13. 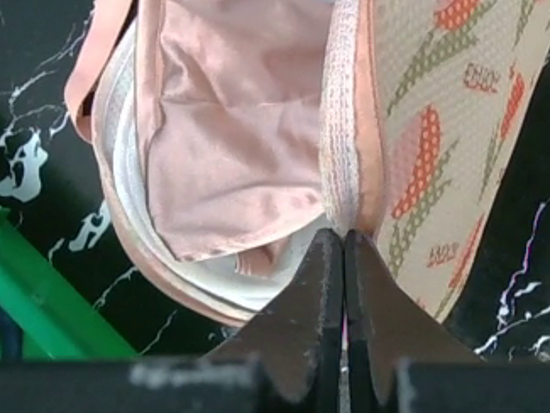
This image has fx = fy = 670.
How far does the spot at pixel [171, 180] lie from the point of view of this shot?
The depth of the spot at pixel [171, 180] is 29.0 cm.

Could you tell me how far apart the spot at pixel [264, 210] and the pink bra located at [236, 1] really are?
As the crow flies, the spot at pixel [264, 210] to the pink bra located at [236, 1] is 9.5 cm.

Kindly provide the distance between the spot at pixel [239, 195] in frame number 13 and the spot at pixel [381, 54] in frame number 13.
Between the spot at pixel [239, 195] in frame number 13 and the spot at pixel [381, 54] in frame number 13, the distance is 14.3 cm.

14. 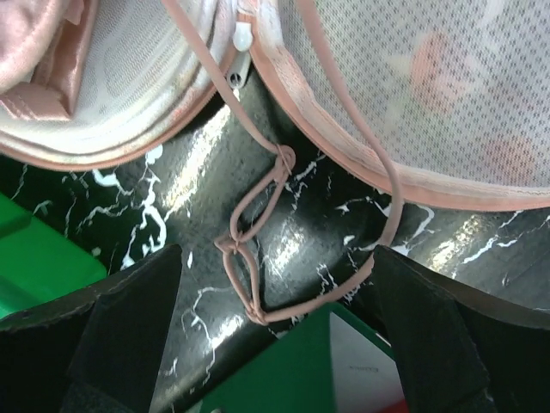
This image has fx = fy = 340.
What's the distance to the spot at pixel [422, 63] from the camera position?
The spot at pixel [422, 63] has a depth from the camera of 12.9 cm.

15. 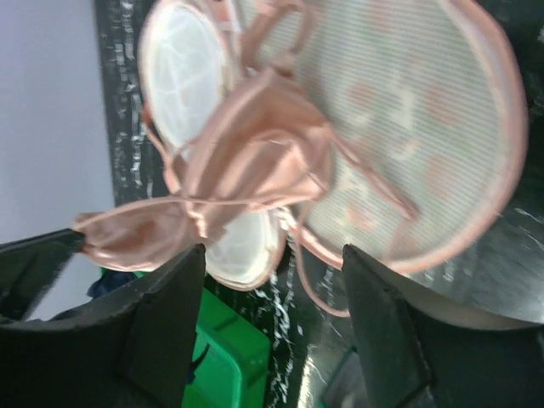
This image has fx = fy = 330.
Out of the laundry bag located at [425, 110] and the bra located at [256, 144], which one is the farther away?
Of the laundry bag located at [425, 110] and the bra located at [256, 144], the camera is farther from the bra.

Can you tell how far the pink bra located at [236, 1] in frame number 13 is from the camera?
In camera coordinates, the pink bra located at [236, 1] in frame number 13 has a depth of 29.0 cm.

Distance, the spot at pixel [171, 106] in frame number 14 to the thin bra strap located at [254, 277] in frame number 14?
The estimated distance from the thin bra strap located at [254, 277] in frame number 14 to the spot at pixel [171, 106] in frame number 14 is 9.4 cm.

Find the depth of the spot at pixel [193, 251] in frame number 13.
From the lens, the spot at pixel [193, 251] in frame number 13 is about 27.2 cm away.

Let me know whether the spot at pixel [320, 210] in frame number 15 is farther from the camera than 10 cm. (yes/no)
Yes

